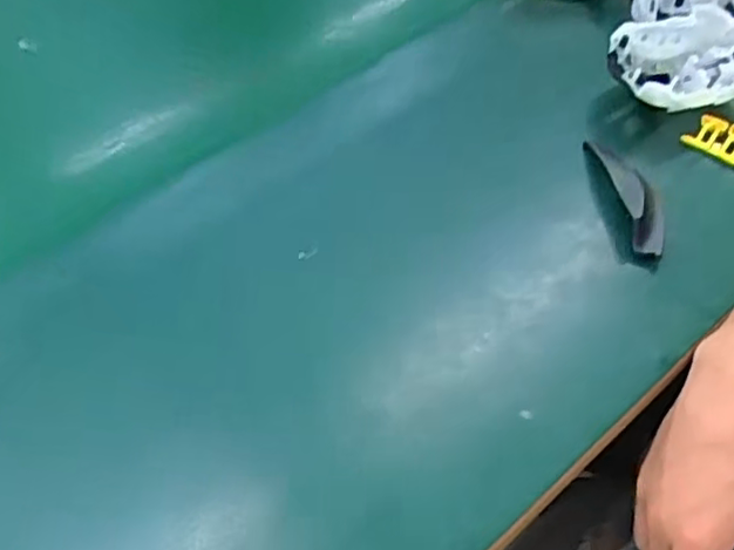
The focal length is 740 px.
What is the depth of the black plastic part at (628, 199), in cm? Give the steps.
Edges: (593, 141), (647, 264)
Actual span ≈ 8.3 cm
Span in pixels = √((647 − 593)² + (264 − 141)²) = 134 px
Depth = focal length × actual span / span in pixels = 740 × 8.3 / 134 = 45.8 cm
